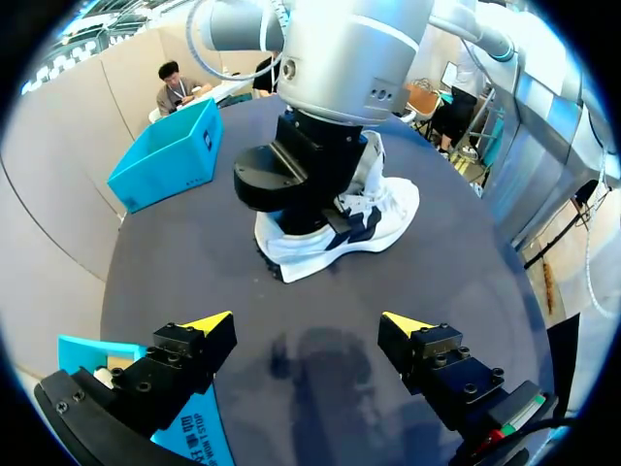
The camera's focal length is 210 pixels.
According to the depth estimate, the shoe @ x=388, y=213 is 28.3 cm from the camera.
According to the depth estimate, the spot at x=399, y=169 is 43.9 cm from the camera.
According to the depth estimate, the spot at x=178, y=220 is 40.3 cm from the camera.
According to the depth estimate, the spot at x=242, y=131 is 61.6 cm from the camera.
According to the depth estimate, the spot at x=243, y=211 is 39.8 cm from the camera.
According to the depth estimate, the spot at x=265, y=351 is 24.9 cm from the camera.
